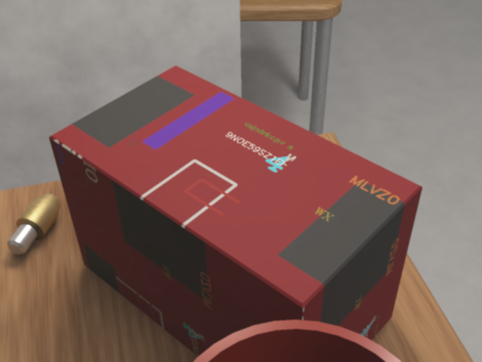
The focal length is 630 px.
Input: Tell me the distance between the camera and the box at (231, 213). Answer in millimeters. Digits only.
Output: 218
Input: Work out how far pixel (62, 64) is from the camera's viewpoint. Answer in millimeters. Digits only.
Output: 608
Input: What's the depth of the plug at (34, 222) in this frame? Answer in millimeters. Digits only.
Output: 310
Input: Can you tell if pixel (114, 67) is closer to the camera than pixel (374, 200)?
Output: No
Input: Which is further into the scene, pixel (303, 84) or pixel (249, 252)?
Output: pixel (303, 84)
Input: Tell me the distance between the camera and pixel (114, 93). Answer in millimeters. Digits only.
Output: 644
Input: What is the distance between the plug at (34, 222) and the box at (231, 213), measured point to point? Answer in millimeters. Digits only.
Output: 135
